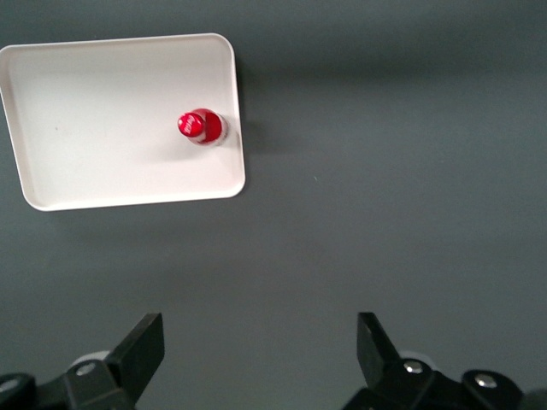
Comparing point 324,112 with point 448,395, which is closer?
point 448,395

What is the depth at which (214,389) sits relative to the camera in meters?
0.653

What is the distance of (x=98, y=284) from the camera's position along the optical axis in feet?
1.967

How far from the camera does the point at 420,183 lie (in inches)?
23.57

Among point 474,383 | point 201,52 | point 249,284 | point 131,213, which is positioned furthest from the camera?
point 249,284

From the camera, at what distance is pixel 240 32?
0.534 m

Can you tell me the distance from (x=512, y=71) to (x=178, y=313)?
744mm

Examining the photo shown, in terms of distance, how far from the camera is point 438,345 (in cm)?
66.4

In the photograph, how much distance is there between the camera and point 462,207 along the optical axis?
612 millimetres

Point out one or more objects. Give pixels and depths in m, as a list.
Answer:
- tray [103,119]: 0.545 m
- bottle [200,128]: 0.385 m

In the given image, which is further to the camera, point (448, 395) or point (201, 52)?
point (201, 52)

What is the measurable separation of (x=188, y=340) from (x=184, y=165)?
33.5 centimetres

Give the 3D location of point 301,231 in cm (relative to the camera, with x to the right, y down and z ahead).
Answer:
(4.3, 4.8, 60.3)

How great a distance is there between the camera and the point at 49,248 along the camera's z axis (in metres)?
0.582

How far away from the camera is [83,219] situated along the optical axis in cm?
57.6

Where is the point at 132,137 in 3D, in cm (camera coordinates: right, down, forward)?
(-24.5, -11.4, 55.4)

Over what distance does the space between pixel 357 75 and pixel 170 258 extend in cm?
46.0

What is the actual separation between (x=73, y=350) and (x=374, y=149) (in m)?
0.677
